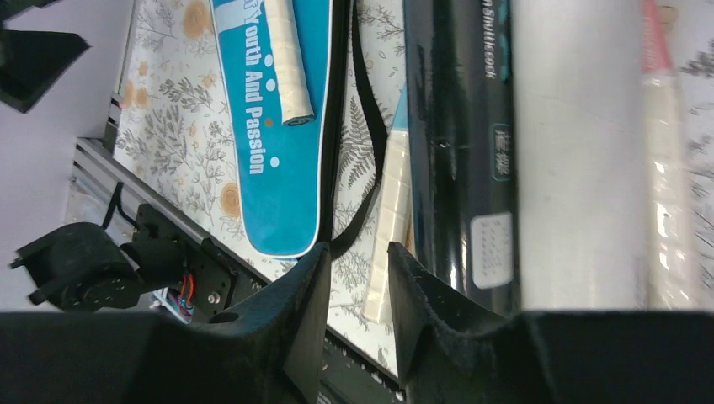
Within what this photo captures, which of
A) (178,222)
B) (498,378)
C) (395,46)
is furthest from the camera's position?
(178,222)

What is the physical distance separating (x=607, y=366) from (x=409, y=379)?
0.056 m

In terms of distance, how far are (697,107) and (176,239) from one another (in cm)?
50.5

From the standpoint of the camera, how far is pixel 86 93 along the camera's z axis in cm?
57.2

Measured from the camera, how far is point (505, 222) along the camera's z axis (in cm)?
22.3

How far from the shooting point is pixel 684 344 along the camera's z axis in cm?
3.2

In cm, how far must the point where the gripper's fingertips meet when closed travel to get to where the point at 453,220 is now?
9.5

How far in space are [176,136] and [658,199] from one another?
0.486m

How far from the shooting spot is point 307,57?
0.336 m

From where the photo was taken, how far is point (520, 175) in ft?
0.717

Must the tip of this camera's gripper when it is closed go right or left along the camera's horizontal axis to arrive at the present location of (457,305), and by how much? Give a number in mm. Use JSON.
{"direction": "right", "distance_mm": 23}

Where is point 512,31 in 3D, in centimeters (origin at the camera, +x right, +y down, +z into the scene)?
(9.2, -10.6, 21.8)

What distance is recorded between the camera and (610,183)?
0.189 meters

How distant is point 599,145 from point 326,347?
29.2cm

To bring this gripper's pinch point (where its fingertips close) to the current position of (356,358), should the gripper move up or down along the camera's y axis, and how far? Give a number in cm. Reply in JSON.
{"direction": "down", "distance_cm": 12.7}

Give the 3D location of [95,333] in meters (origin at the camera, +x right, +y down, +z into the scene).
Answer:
(-0.024, 0.012, 0.033)

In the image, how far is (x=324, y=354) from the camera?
1.195 feet

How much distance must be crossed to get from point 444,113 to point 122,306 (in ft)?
1.248

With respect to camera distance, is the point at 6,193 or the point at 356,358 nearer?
the point at 356,358

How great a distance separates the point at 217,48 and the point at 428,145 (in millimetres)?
281

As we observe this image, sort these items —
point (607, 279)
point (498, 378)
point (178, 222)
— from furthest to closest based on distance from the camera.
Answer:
point (178, 222) → point (607, 279) → point (498, 378)

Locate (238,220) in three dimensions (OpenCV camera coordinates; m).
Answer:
(-0.138, 0.017, 0.414)

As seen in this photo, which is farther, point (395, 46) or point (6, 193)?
point (6, 193)

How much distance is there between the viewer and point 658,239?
0.684ft

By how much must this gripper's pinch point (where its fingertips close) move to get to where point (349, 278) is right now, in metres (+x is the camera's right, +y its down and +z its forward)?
(-0.009, 0.050, 0.195)

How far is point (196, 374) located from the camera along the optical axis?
38 mm
